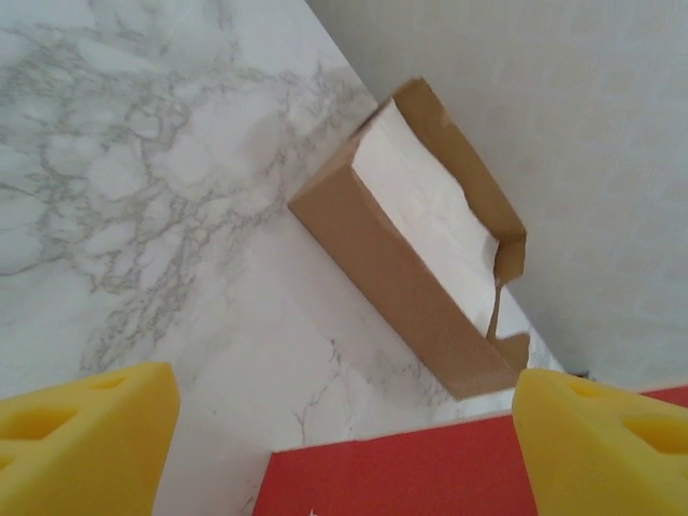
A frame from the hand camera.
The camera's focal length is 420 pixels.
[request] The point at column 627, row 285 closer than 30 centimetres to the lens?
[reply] No
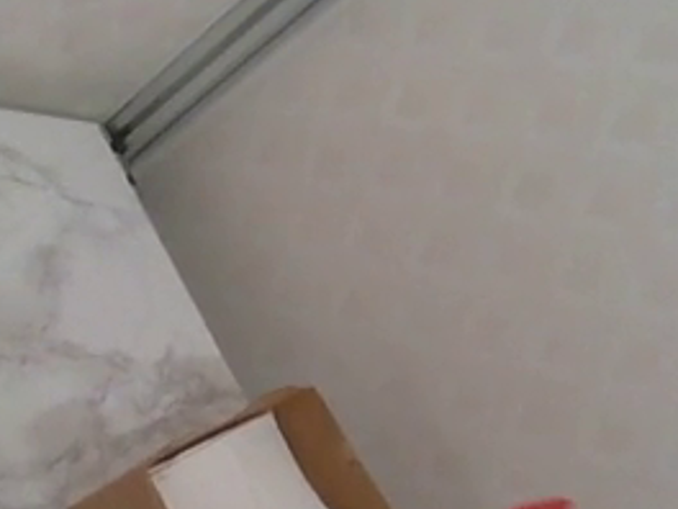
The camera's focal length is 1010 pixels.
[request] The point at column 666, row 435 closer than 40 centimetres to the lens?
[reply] No
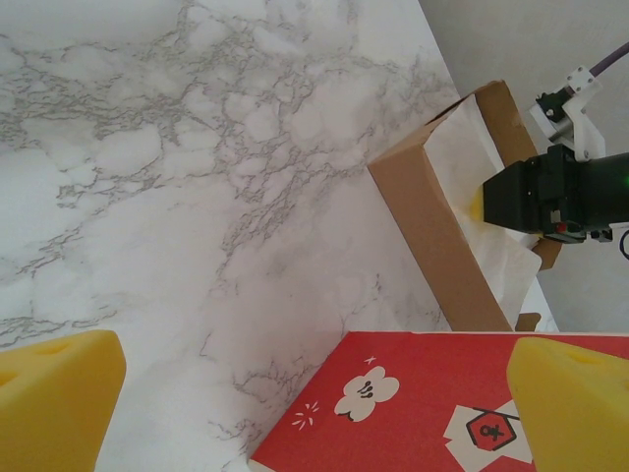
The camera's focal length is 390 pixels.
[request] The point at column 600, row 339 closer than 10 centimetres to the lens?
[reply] No
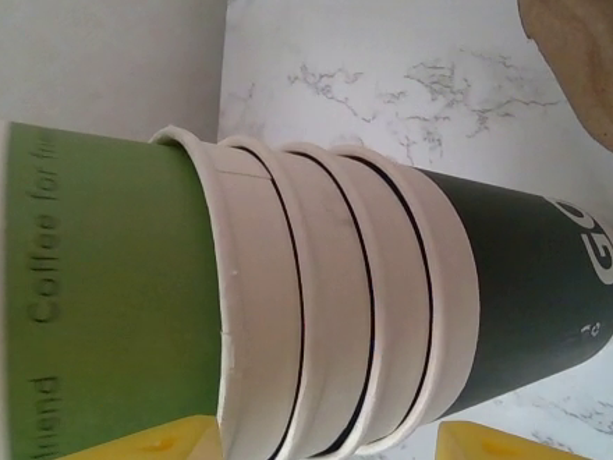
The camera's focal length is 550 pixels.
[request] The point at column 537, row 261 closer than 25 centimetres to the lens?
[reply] Yes
